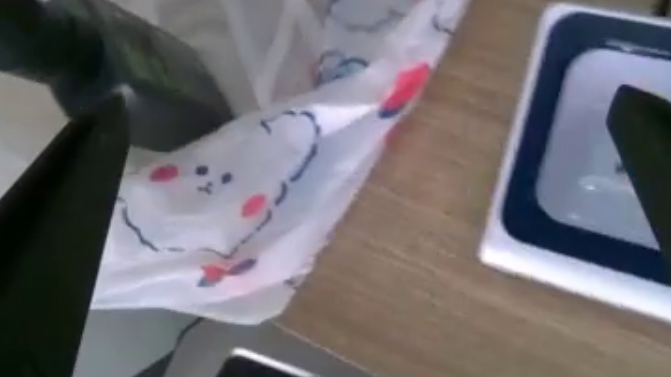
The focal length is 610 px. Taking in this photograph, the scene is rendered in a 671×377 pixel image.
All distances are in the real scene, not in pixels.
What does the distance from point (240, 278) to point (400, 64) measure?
11.7 cm

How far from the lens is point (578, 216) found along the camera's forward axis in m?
0.231

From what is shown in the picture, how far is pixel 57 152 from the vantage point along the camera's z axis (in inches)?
3.77

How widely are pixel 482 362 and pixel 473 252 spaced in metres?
0.051

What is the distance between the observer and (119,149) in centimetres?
11.4

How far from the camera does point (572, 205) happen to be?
0.232 metres

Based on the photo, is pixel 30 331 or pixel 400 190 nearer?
pixel 30 331

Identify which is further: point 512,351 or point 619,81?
point 512,351

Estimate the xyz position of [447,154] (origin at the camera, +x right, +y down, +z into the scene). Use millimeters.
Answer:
(55, -17, 303)

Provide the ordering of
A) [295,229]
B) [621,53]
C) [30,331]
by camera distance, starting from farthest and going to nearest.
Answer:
1. [295,229]
2. [621,53]
3. [30,331]

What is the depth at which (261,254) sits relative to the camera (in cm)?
27.1

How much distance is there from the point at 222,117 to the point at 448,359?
0.539ft

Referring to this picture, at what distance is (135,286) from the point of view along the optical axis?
285mm

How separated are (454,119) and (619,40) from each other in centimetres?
9.5

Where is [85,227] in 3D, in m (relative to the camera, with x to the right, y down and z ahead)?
(-0.040, 0.006, 0.097)

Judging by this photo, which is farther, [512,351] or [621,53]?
[512,351]

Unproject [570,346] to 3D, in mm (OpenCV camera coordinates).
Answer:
(106, 70, 283)

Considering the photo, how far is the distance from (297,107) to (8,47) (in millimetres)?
117

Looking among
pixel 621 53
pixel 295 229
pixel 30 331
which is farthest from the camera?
pixel 295 229

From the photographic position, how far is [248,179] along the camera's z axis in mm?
265

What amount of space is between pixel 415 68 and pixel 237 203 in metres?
0.096

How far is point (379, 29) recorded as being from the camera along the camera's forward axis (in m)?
0.308

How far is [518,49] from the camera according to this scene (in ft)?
0.974
